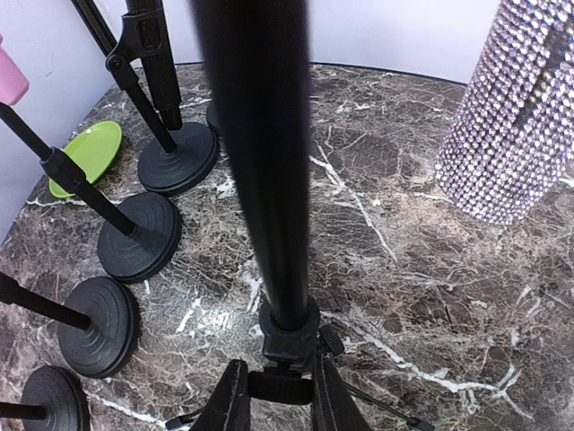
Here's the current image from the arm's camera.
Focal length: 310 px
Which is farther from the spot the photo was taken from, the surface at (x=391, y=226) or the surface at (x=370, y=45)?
It would be the surface at (x=370, y=45).
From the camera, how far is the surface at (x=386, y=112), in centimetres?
34.6cm.
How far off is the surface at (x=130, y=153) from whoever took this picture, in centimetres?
The depth is 40.8cm.
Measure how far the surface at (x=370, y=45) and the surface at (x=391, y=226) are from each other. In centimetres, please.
approx 28.6cm
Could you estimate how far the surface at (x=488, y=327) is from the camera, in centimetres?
Roughly 20.6cm.
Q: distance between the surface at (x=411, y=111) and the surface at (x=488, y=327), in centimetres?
It's about 25.9cm.
